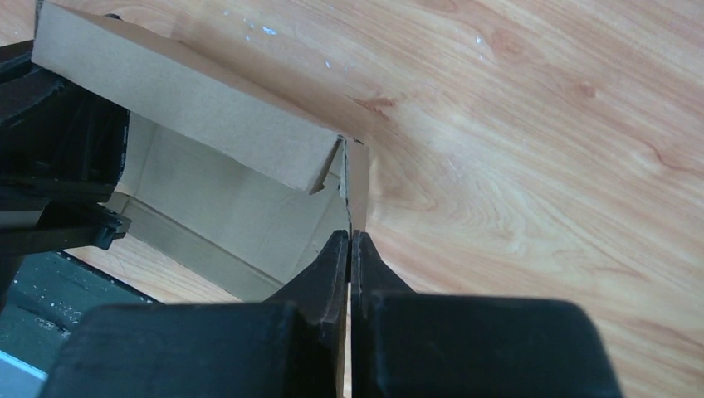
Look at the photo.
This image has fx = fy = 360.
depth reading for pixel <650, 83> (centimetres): 18.2
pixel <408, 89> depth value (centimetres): 20.0
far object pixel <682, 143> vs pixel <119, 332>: pixel <682, 143>
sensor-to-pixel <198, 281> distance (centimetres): 25.9
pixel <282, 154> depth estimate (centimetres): 14.0
